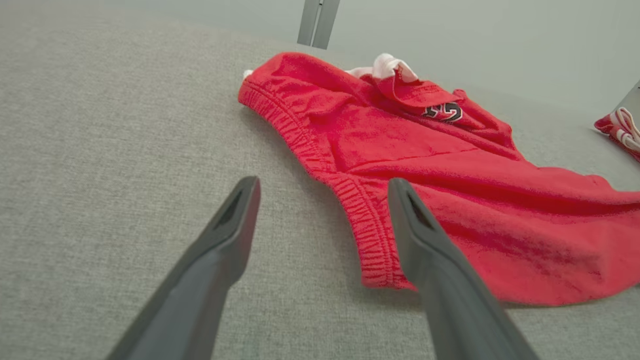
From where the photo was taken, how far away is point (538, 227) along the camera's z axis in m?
0.21

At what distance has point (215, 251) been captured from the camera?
76mm

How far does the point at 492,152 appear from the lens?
0.885 feet

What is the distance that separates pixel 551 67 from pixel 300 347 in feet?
3.39

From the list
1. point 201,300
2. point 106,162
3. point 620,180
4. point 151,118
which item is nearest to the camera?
point 201,300

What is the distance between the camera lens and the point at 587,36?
810mm

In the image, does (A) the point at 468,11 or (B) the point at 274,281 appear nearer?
(B) the point at 274,281

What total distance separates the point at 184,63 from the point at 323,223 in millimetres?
216

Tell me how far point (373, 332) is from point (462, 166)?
0.14 m

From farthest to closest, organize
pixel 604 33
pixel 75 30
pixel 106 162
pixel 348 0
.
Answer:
pixel 604 33
pixel 348 0
pixel 75 30
pixel 106 162

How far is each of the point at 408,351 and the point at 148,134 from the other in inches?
8.31

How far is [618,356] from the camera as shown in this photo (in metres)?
0.20

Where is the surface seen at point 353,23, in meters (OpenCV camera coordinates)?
(0.079, -0.369, 0.735)

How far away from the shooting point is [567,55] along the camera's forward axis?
84.2cm

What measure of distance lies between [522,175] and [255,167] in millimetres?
198

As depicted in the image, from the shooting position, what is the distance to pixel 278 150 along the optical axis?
23.8 centimetres

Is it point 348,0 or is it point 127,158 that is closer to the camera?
point 127,158

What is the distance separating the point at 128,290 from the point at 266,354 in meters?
0.07

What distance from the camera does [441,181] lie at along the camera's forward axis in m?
0.23

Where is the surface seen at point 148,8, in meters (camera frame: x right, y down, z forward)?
(-0.372, -0.373, 0.661)

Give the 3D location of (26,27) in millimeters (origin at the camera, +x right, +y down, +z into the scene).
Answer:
(-288, -150, 289)

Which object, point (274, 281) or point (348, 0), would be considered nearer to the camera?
point (274, 281)

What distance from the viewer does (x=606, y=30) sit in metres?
0.80
